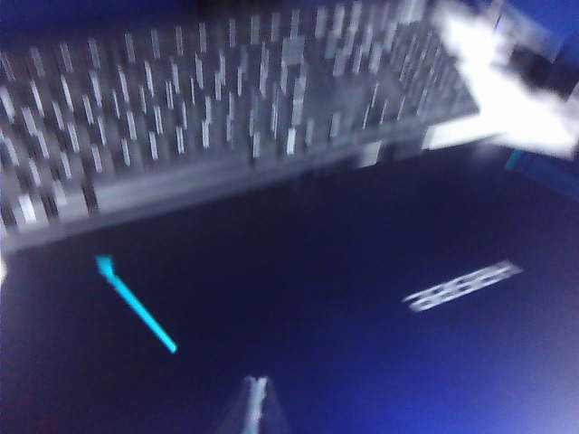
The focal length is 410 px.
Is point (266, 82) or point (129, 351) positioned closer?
point (129, 351)

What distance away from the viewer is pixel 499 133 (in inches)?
15.14

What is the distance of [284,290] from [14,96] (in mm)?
217

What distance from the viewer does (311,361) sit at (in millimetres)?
216

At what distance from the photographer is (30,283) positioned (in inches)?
8.62

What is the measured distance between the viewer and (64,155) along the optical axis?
26.3 cm

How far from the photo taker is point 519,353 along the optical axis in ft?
0.775

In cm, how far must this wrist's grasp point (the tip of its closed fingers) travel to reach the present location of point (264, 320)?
13.1

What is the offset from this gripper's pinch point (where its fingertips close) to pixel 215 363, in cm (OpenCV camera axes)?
(-3.2, 3.6, 11.4)

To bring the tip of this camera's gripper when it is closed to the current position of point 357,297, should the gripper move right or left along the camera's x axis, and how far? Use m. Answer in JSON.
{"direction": "right", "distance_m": 0.045}

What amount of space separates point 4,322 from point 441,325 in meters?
0.233

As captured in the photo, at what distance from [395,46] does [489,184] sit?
156mm

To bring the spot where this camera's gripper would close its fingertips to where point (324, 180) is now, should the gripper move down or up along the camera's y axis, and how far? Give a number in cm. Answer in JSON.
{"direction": "up", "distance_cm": 6.5}

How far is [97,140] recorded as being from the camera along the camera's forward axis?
0.892 feet

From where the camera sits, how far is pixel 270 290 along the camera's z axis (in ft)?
0.772

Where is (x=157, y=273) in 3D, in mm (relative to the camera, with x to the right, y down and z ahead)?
(-78, 31, 231)

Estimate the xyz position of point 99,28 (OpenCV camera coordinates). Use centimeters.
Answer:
(-14.4, -13.8, 30.0)

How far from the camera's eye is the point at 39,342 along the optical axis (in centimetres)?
20.3

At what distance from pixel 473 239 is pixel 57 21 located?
36.9cm

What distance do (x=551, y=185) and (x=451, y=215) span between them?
0.119m

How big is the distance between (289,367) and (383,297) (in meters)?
0.070

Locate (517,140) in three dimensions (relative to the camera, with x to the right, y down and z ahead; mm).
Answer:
(204, -72, 383)

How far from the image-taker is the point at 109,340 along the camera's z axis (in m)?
0.208

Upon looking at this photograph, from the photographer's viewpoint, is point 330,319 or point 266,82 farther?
point 266,82
